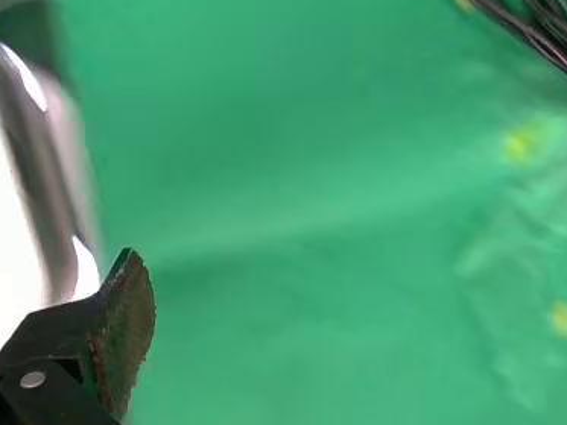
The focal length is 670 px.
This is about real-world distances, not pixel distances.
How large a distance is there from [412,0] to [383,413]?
0.172 m

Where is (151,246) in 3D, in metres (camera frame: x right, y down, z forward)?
(-0.056, 0.015, 0.289)

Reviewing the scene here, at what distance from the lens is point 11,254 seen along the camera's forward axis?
297mm

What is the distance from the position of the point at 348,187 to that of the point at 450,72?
6.4 cm

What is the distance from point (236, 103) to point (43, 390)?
201 mm

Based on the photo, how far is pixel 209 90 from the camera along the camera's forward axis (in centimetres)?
28.8

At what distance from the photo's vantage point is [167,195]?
289 millimetres

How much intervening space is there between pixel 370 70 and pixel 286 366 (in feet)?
0.424

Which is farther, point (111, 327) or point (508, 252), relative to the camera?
point (508, 252)

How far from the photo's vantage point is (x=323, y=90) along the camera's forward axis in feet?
0.919

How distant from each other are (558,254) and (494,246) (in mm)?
26

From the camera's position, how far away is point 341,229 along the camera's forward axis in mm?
277

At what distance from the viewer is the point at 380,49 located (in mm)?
277

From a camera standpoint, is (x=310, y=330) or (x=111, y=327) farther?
(x=310, y=330)

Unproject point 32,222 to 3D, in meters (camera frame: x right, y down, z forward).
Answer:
(-0.109, 0.005, 0.297)

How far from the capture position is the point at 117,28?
0.972 feet

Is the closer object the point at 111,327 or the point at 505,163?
the point at 111,327

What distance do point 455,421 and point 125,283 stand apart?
0.598 ft

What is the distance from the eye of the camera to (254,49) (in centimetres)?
28.6

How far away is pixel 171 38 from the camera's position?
292 millimetres

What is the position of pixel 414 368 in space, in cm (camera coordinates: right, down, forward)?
(5.4, 6.4, 26.9)
